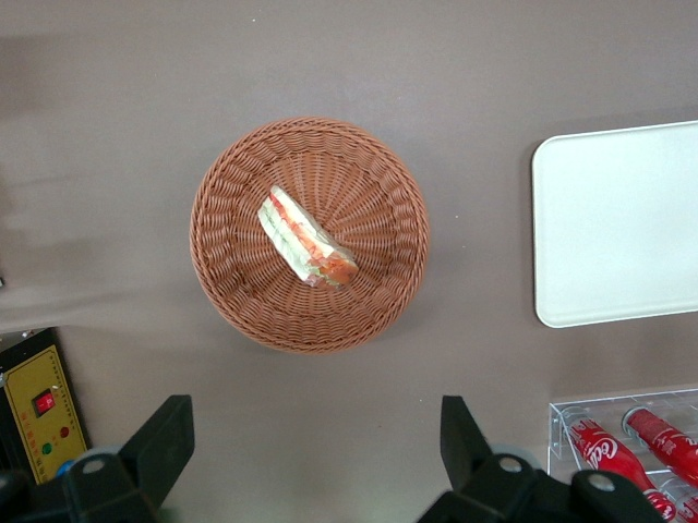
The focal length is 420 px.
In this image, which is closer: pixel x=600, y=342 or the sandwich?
The sandwich.
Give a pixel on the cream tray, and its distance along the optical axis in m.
x=617, y=223, 0.583 metres
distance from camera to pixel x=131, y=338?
0.595 metres.
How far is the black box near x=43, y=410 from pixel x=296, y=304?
0.346 metres.
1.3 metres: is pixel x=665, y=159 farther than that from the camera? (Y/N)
N.
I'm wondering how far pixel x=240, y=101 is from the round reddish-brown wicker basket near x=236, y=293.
0.247 metres.
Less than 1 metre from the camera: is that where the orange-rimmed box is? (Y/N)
Not visible.
